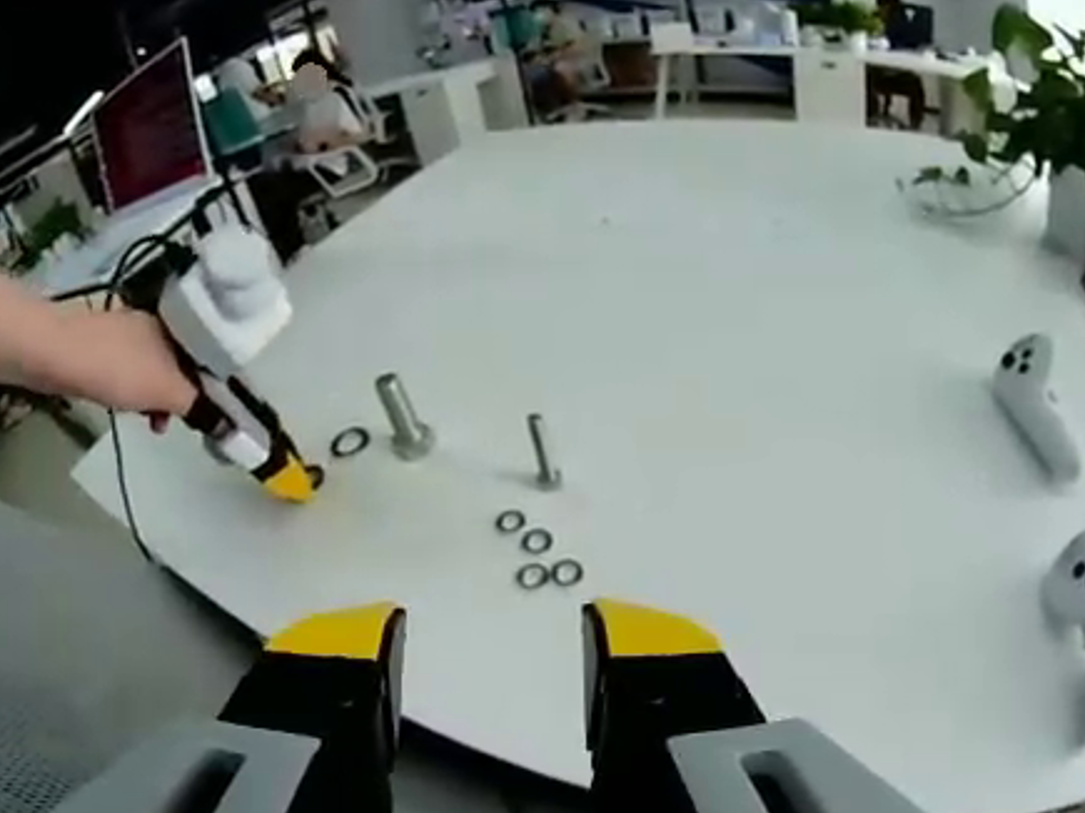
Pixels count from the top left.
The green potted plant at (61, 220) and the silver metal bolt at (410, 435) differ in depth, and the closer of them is the silver metal bolt.
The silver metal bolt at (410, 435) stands 6 cm high.
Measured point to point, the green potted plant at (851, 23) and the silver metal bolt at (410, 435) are 330 cm apart.
